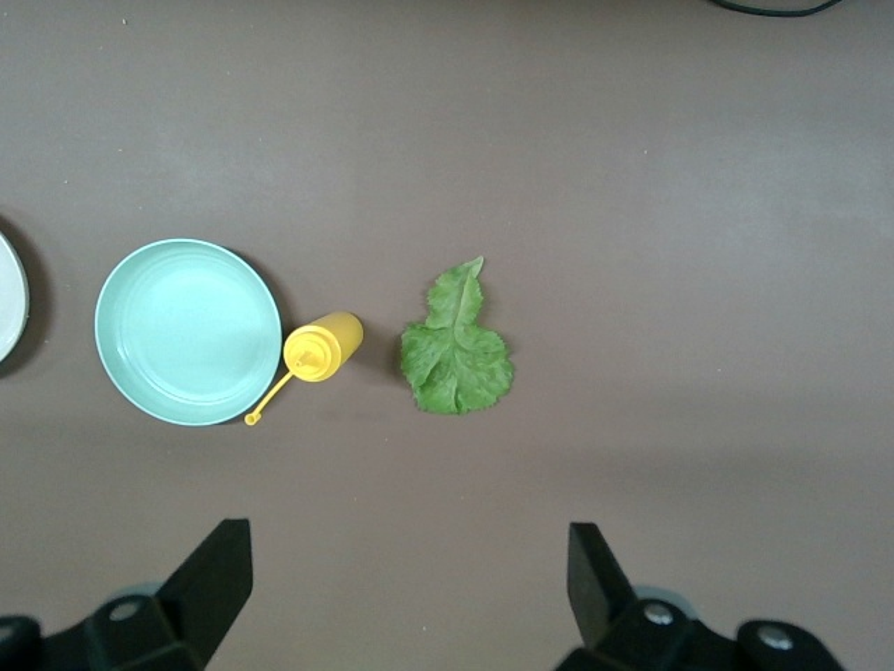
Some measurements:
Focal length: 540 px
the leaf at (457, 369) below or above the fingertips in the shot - Above.
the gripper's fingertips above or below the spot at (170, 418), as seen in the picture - Below.
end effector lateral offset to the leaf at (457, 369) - Right: 22 mm.
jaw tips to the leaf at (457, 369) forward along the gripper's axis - 414 mm.
